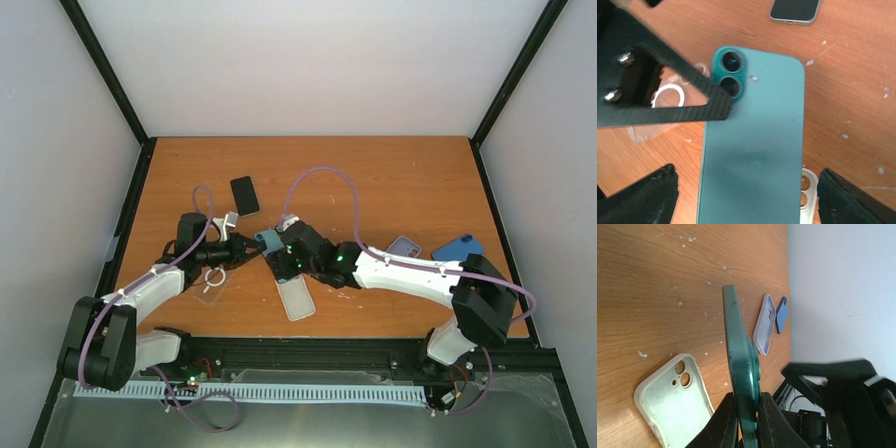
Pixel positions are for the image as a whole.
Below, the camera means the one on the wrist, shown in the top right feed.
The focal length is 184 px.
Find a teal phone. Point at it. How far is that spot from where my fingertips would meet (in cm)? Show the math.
Where the fingertips would meet: at (749, 173), depth ≈ 9.6 cm
Teal phone: at (751, 154), depth ≈ 11.7 cm
Ahead = object depth - fingertip depth = 11.7 - 9.6 = 2.1 cm
Right of the fingertips ≈ 0.2 cm
Down from the fingertips ≈ -0.5 cm
Straight-line distance = √(ahead² + right² + down²) = √(2.1² + 0.2² + (-0.5)²) = 2.2 cm
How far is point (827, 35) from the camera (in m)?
0.26
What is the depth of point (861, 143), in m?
0.21
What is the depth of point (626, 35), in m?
0.10
